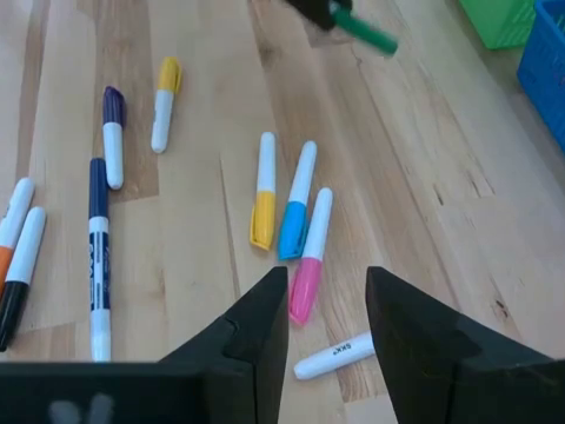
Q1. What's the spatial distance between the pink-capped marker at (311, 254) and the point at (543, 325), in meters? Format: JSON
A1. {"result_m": 0.136}

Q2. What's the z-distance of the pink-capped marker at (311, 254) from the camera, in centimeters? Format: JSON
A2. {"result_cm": 22.2}

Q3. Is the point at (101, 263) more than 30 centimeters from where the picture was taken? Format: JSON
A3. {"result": false}

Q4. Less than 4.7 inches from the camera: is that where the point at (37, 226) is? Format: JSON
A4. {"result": false}

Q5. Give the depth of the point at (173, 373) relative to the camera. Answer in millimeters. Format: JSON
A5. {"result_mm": 35}

